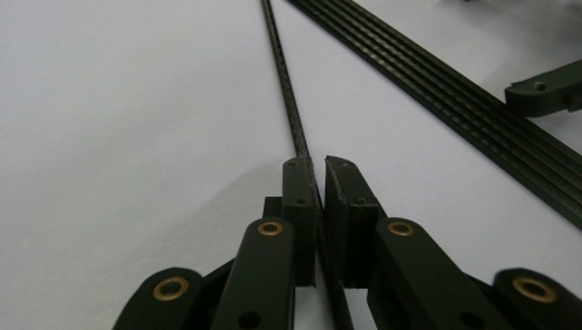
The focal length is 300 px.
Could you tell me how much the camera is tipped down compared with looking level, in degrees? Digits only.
66
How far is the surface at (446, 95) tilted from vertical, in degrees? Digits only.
89
